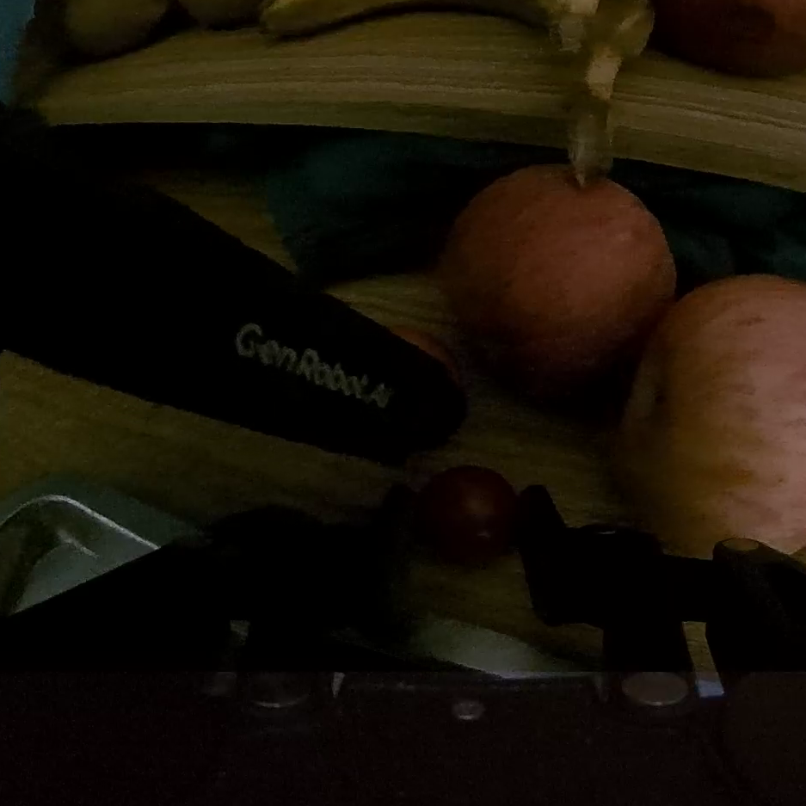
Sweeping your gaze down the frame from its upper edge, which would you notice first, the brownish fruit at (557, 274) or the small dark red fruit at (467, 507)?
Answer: The brownish fruit.
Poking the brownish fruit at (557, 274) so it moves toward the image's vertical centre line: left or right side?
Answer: Right.
